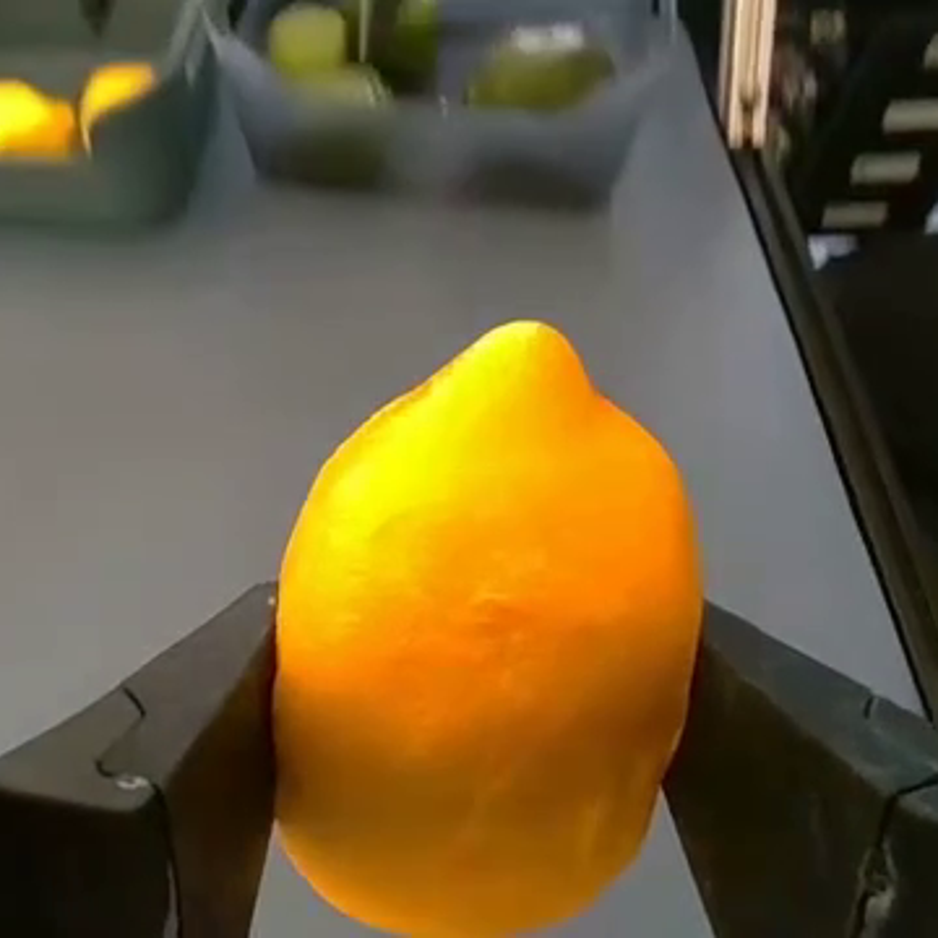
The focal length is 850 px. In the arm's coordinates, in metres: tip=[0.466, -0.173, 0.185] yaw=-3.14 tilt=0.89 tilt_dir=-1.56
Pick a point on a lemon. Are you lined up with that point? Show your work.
Lemon: at (488, 639)
Going straight down, the gripper lands at: (476, 625)
Gap right in the picture ≈ -0.001 m
Gap up in the picture ≈ -0.012 m
Picture right, in the arm's axes = (cos(yaw), sin(yaw)) = (cos(-3.14), sin(-3.14)) = (-1.000, -0.002)
Picture up, in the arm's axes = (-sin(yaw), cos(yaw)) = (0.002, -1.000)
Move = gap right * picture right + gap up * picture up = -0.001 * (-1.000, -0.002) + (-0.012) * (0.002, -1.000) = (0.001, 0.012) m
Goal = tip + move = (0.466, -0.173) + (0.001, 0.012) = (0.467, -0.161) m
Distance to move = sqrt(0.001^2 + 0.012^2) = 0.012 m
Lined up (within 0.02 m)? 0.012 < 0.02, so yes
